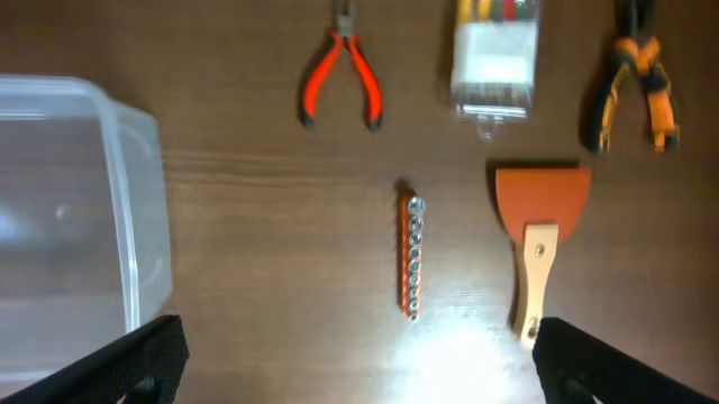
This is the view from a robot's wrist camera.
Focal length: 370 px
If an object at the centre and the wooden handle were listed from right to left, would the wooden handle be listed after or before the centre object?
before
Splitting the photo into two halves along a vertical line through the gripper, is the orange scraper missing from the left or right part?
left
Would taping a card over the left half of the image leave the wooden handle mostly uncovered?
yes
